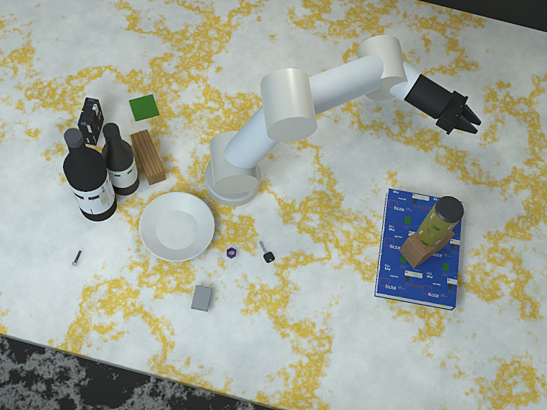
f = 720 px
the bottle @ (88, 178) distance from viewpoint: 1.3 m.
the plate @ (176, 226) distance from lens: 1.5 m.
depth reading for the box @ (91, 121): 1.5 m.
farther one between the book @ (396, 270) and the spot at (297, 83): The book @ (396, 270).
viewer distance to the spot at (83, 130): 1.5 m.
